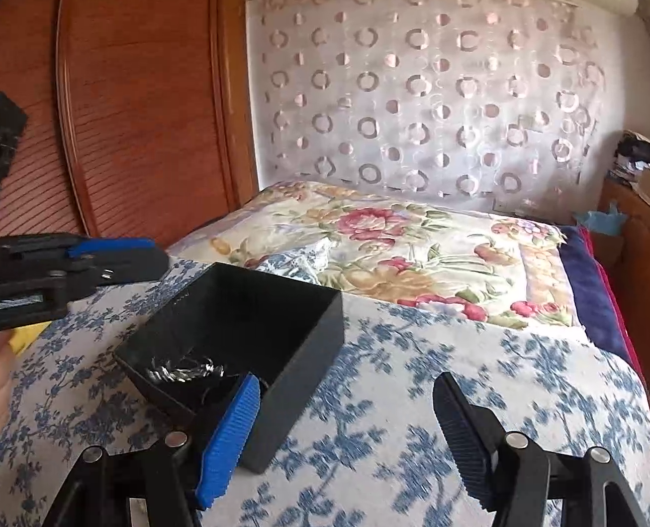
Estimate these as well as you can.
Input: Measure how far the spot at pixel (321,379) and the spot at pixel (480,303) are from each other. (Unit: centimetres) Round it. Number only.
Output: 62
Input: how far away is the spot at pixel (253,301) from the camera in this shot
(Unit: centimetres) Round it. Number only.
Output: 26
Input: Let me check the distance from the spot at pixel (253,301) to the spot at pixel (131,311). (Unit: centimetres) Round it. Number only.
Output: 18
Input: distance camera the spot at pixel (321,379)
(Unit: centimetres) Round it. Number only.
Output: 21
